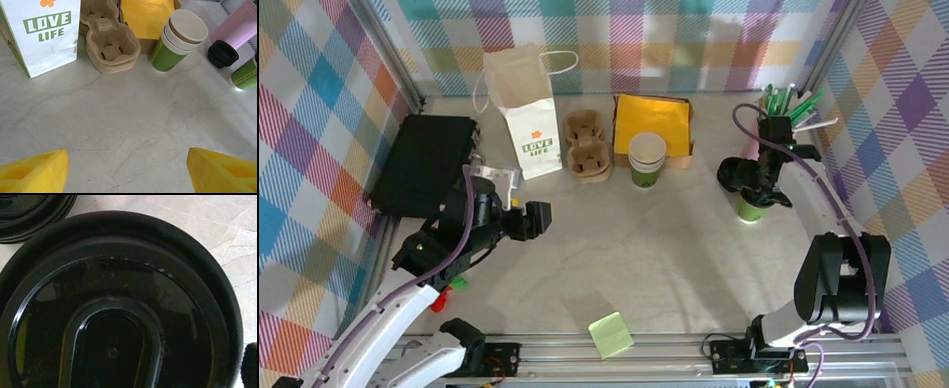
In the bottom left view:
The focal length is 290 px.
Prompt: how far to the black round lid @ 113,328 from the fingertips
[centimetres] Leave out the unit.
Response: 1.1

